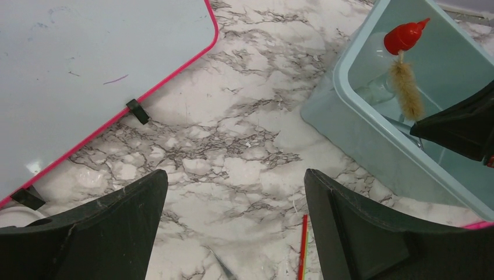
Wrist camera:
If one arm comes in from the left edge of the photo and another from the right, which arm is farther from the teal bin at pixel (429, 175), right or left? left
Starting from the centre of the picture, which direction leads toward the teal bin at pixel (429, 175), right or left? right
